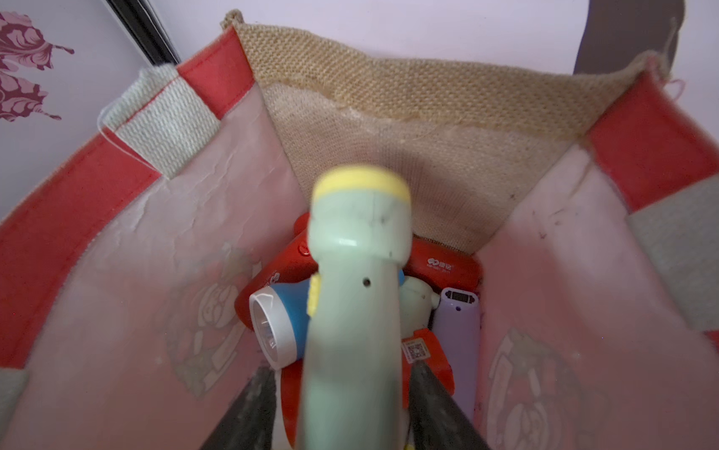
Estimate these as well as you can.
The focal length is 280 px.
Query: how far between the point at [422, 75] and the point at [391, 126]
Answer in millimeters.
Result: 29 millimetres.
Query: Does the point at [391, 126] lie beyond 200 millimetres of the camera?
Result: No.
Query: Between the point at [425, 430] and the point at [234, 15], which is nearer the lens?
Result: The point at [425, 430].
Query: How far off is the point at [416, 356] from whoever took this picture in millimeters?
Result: 185 millimetres.
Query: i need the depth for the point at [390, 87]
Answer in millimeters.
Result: 128 millimetres.
